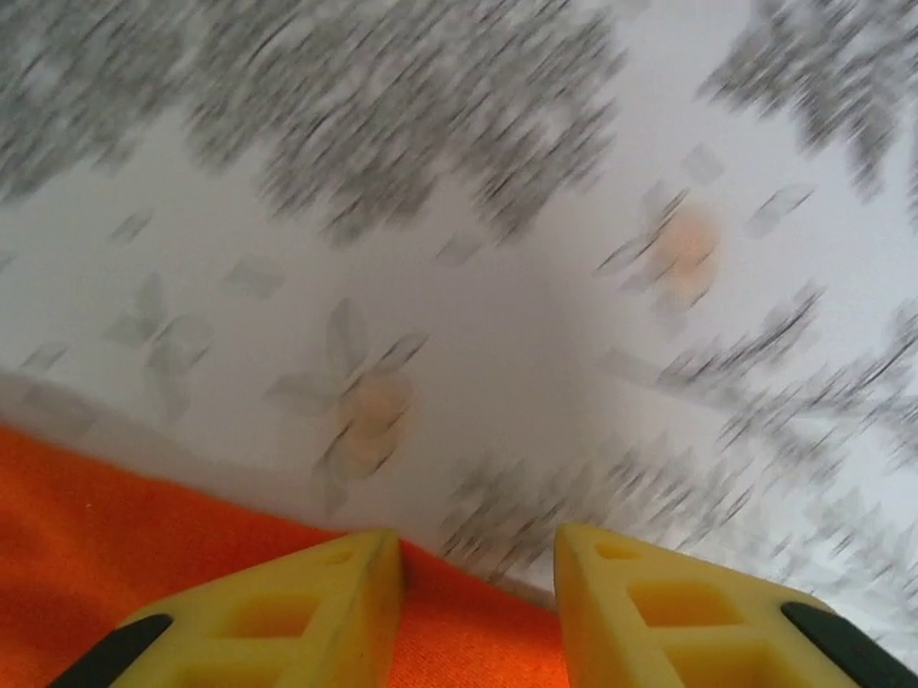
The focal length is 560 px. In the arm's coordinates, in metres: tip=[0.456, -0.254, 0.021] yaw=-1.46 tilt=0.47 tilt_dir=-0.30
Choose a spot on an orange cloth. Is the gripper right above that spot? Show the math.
Orange cloth: pixel (101, 541)
Where the gripper would land: (471, 544)
Error right in the picture ≈ -0.058 m
Error up in the picture ≈ 0.005 m
Picture right, in the arm's axes = (cos(yaw), sin(yaw)) = (cos(-1.46), sin(-1.46)) = (0.111, -0.994)
Picture up, in the arm's axes = (-sin(yaw), cos(yaw)) = (0.994, 0.111)
Move = error right * picture right + error up * picture up = -0.058 * (0.111, -0.994) + 0.005 * (0.994, 0.111) = (-0.001, 0.058) m
Target = tip + move = (0.456, -0.254) + (-0.001, 0.058) = (0.455, -0.196) m
Length of the move = sqrt((-0.001)^2 + 0.058^2) = 0.058 m
Lined up (within 0.02 m)? 0.058 >= 0.02, so no
